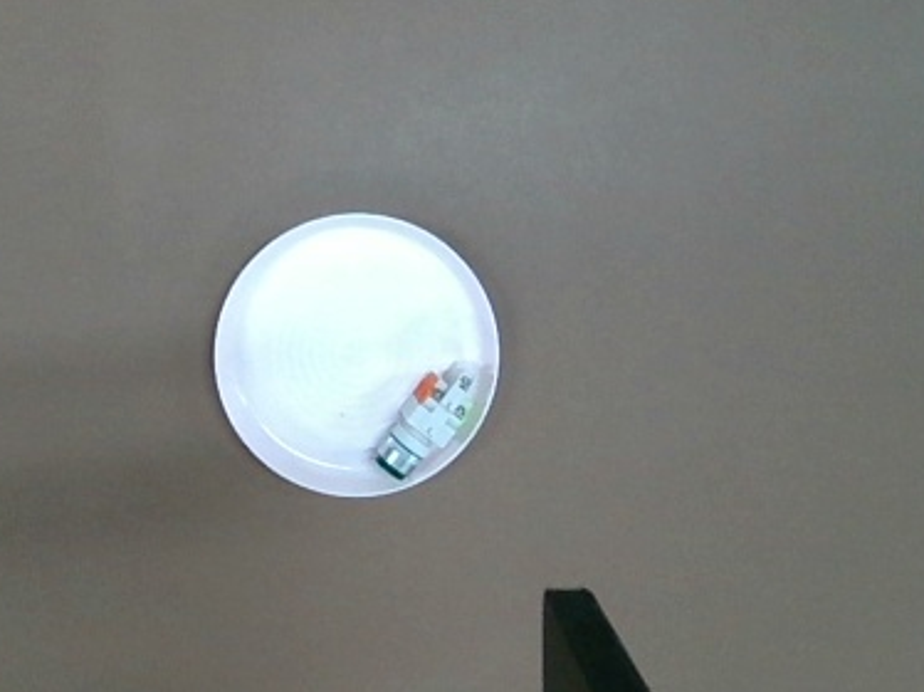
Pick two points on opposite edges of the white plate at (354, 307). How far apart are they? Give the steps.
Real size ~ 18.4 cm
Opposite edges: (216, 355), (497, 355)
Apparent size = 497 - 216 = 281 px
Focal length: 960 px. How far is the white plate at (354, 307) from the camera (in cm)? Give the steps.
Depth = focal length * real size / apparent size = 960 * 18.4 / 281 = 62.9 cm
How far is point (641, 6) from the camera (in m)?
0.630
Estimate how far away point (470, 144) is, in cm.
63.2
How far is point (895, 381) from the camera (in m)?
0.644
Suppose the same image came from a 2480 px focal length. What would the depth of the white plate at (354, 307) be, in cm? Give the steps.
Depth = focal length * real size / apparent size = 2480 * 18.4 / 281 = 162.4 cm
